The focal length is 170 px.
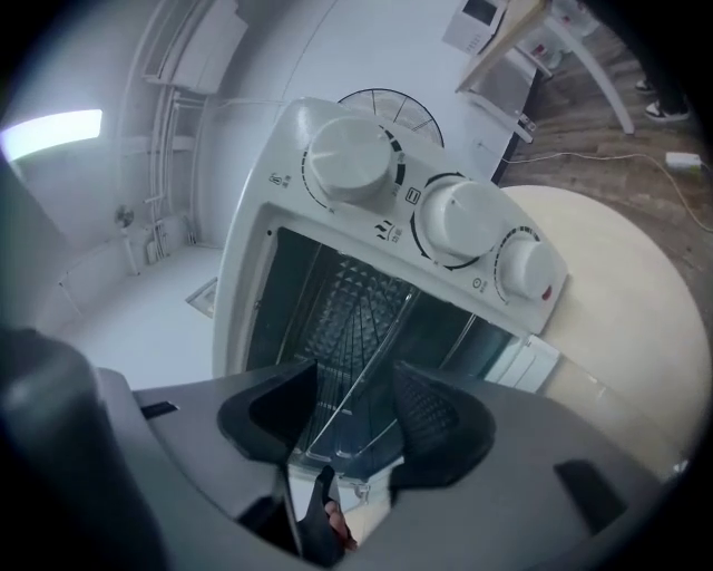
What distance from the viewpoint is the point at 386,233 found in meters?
0.085

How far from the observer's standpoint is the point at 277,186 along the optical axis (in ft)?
0.257

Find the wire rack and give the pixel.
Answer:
(368, 357)

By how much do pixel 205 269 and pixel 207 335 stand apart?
910mm

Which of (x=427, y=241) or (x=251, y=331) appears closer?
(x=427, y=241)

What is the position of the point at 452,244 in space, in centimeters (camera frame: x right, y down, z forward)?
(4.5, -1.7, 7.0)

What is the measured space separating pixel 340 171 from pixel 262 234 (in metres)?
0.060

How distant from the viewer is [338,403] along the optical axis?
31.8cm

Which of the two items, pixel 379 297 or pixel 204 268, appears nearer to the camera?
pixel 379 297

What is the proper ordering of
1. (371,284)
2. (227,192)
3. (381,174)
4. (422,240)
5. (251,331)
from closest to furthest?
(381,174)
(422,240)
(251,331)
(371,284)
(227,192)

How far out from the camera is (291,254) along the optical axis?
12.6cm

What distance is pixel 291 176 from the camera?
7.7 cm

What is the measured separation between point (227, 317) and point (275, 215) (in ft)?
0.250

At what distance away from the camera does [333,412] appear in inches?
11.60

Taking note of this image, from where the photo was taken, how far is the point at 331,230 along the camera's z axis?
90 mm

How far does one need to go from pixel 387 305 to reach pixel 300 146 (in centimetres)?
32.0

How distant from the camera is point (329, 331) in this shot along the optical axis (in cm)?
37.9

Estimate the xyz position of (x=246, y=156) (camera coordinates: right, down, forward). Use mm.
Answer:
(-1105, -1286, 1305)
